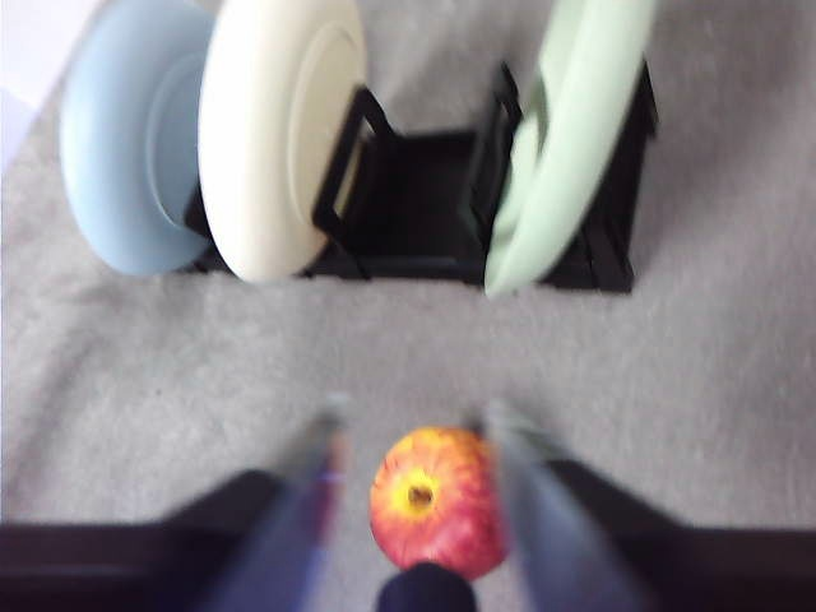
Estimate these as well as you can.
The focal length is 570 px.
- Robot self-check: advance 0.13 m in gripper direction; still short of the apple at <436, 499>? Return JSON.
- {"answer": false}
